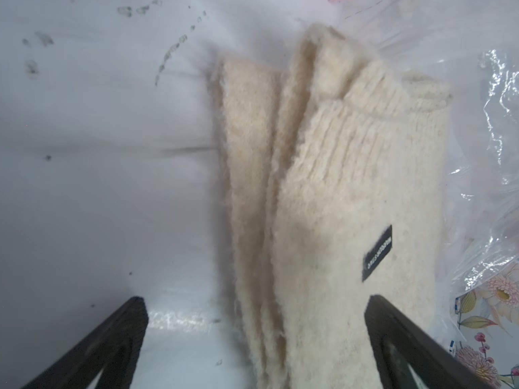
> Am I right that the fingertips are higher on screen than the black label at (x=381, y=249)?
no
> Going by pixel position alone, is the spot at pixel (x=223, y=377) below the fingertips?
yes
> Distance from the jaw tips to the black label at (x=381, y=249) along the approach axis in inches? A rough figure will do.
~3 in
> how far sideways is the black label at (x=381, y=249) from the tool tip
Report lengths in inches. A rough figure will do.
right by 4 in
